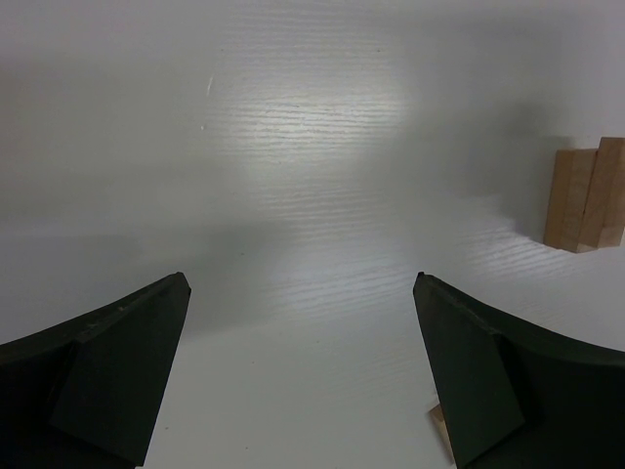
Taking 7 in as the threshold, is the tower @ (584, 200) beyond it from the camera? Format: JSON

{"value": true}

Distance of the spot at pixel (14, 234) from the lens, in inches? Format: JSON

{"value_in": 7.1}

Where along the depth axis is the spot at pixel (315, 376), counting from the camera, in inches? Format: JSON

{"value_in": 10.3}

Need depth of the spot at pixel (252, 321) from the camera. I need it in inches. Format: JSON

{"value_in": 9.2}

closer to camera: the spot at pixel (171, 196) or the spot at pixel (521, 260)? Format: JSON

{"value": "spot at pixel (171, 196)"}

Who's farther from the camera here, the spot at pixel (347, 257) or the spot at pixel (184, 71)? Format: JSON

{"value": "spot at pixel (347, 257)"}

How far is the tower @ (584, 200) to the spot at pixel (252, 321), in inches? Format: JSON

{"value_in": 9.6}

